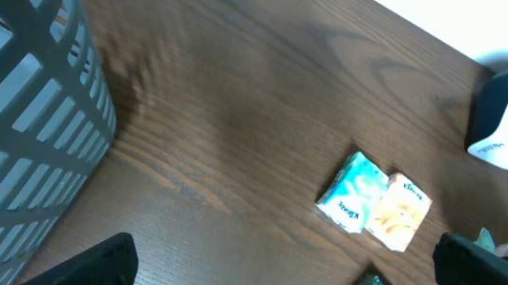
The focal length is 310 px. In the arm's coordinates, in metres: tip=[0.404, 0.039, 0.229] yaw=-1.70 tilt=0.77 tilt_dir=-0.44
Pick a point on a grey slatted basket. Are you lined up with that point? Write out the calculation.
Grey slatted basket: at (46, 120)
Going straight down, the gripper lands at: (214, 233)
Gap right in the image ~ -0.106 m
Gap up in the image ~ 0.061 m
Image right, in the arm's axes = (cos(yaw), sin(yaw)) = (cos(-1.70), sin(-1.70)) = (-0.129, -0.992)
Image up, in the arm's axes = (-sin(yaw), cos(yaw)) = (0.992, -0.129)
Move = gap right * image right + gap up * image up = -0.106 * (-0.129, -0.992) + 0.061 * (0.992, -0.129) = (0.074, 0.097) m
Target = tip + move = (0.404, 0.039) + (0.074, 0.097) = (0.478, 0.136) m
Length of the move = sqrt(0.074**2 + 0.097**2) = 0.122 m
Lined up (within 0.02 m)? 0.122 >= 0.02, so no
